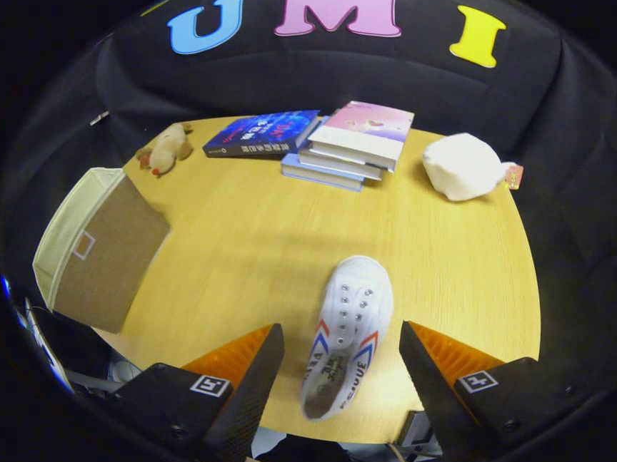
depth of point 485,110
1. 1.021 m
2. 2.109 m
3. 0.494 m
3

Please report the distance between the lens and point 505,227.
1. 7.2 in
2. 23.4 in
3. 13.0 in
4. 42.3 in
3

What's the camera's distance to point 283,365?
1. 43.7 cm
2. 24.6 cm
2

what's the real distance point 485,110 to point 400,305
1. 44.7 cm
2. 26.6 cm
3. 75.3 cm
3

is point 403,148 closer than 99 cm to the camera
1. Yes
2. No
1

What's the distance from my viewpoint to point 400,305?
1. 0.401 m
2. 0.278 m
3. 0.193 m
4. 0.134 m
2

